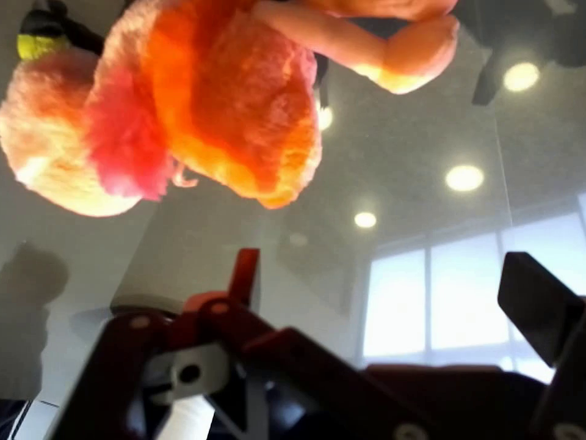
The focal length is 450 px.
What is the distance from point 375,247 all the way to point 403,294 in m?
0.07

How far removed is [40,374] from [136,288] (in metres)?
0.49

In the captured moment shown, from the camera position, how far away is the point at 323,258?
0.35m

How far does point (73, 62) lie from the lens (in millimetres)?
203

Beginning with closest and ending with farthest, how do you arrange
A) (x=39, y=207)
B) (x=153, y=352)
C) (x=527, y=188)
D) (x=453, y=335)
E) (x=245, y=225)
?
1. (x=153, y=352)
2. (x=527, y=188)
3. (x=245, y=225)
4. (x=39, y=207)
5. (x=453, y=335)

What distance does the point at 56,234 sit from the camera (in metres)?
0.40

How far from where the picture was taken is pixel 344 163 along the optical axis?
26.8 centimetres

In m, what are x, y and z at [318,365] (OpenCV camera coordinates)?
(0.005, 0.028, 0.087)

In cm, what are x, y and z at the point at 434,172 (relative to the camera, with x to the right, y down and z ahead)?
(8.3, -2.8, 26.0)

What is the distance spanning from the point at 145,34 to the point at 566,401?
17.0 cm

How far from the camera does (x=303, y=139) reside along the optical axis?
0.17m

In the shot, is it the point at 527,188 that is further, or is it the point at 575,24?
the point at 527,188

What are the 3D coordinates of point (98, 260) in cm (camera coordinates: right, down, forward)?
(-18.2, 3.7, 42.2)

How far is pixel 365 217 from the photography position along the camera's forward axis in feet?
0.99

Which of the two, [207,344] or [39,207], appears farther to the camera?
[39,207]

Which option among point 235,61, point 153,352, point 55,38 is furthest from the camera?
point 55,38

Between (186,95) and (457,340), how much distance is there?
1.159ft

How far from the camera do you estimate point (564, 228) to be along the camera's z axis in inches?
10.91

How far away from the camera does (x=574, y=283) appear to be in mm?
318

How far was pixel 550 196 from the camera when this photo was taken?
25.9cm

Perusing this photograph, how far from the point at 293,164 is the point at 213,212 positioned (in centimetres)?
16.9

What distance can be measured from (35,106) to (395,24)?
16.0 centimetres

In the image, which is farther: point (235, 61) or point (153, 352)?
point (235, 61)
